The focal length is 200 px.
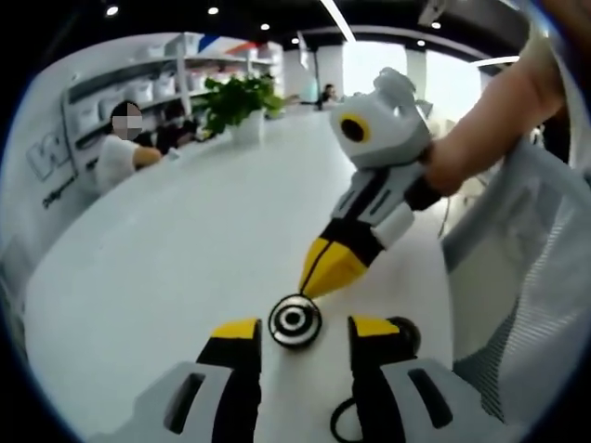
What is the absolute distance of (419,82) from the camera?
10.846ft

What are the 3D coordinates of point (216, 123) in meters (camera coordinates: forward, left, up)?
(0.645, 0.301, 0.373)

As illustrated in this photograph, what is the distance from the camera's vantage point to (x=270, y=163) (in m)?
0.493

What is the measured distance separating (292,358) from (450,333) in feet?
0.489

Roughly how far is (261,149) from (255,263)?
49.5 cm

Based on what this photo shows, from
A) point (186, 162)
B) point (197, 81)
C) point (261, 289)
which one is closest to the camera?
point (261, 289)

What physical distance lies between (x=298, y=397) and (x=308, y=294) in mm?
85

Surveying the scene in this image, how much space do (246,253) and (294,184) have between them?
0.189 m

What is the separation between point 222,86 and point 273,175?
1.651 feet

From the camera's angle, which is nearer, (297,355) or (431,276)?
(297,355)

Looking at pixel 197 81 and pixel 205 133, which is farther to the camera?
pixel 197 81

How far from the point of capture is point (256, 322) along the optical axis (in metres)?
0.103

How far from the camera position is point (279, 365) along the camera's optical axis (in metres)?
0.128

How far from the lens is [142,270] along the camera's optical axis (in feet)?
0.727

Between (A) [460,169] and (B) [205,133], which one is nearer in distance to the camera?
(A) [460,169]

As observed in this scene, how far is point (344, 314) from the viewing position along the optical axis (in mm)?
162

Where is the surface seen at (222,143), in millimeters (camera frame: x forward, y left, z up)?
(826, 341, 364)

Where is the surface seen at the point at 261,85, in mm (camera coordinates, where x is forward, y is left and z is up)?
(599, 129, 502)

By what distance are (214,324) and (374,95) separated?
9.65 inches

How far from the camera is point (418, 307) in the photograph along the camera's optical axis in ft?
0.497

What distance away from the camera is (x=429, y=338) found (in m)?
0.123

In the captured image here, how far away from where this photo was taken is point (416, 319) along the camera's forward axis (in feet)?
0.469

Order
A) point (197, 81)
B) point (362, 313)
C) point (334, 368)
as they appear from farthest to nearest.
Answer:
point (197, 81), point (362, 313), point (334, 368)
